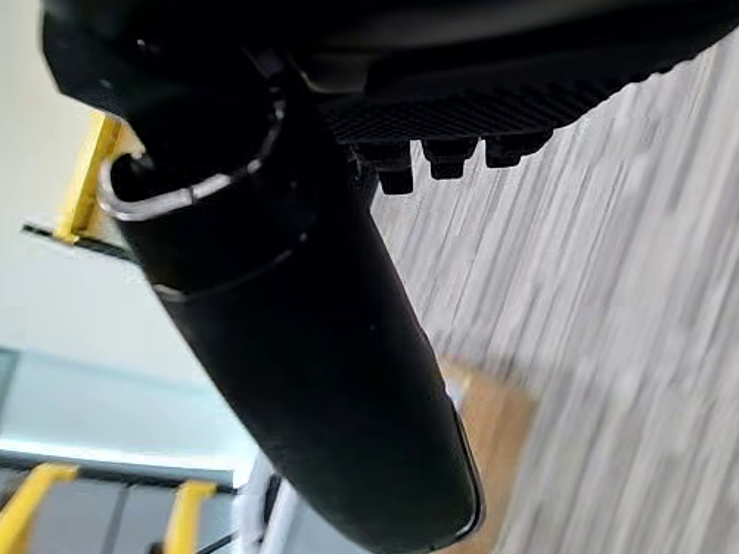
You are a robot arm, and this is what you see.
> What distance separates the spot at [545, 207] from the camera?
1079 mm
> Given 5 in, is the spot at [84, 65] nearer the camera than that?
yep
